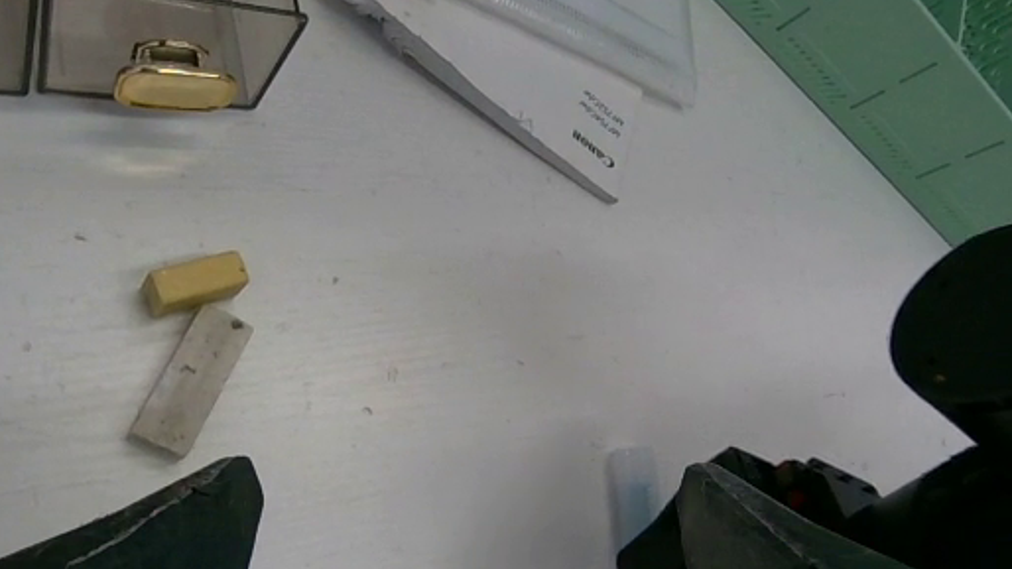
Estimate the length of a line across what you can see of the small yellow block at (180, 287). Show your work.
Actual size ≈ 3.5 cm
Edge pixels: (144, 297), (244, 270)
Size in pixels = √((244 - 144)² + (297 - 270)²) = 104 px
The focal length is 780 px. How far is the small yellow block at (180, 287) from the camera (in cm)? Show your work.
Depth = focal length × actual size / size in pixels = 780 × 3.5 / 104 = 26.2 cm
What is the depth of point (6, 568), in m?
0.09
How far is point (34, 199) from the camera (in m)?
0.27
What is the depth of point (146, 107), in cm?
26.8
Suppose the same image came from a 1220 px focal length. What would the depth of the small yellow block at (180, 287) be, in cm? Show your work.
Depth = focal length × actual size / size in pixels = 1220 × 3.5 / 104 = 41.1 cm
